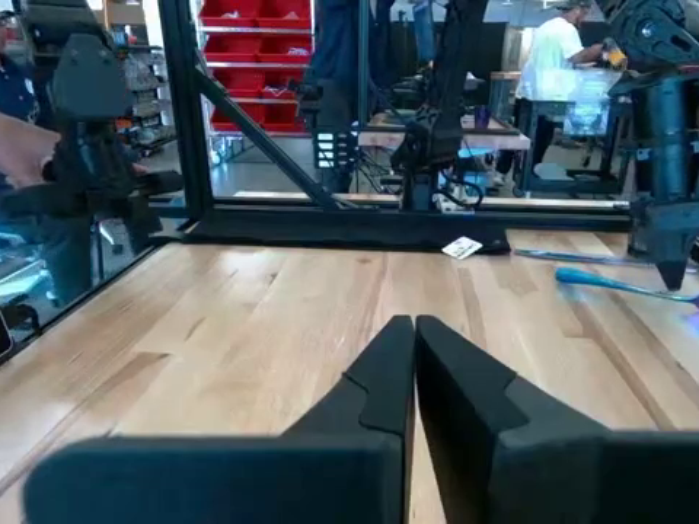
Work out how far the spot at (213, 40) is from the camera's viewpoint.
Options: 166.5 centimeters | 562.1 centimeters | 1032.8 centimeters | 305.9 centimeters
562.1 centimeters
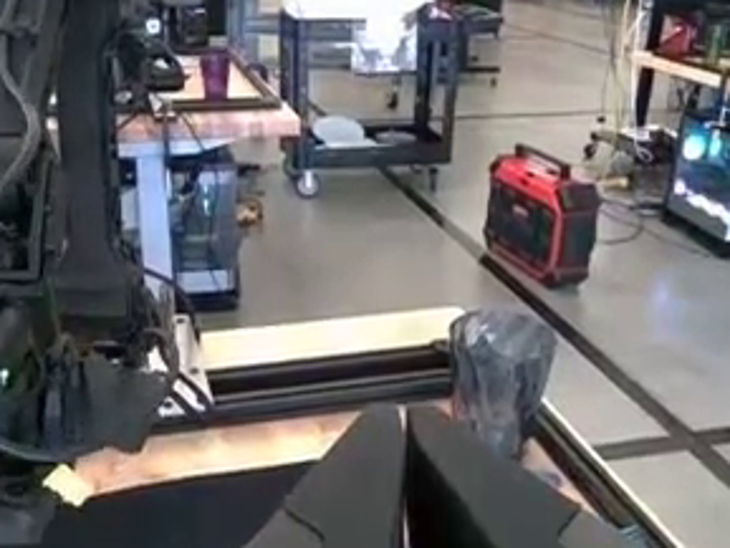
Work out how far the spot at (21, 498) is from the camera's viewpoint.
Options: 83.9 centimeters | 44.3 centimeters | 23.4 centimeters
44.3 centimeters
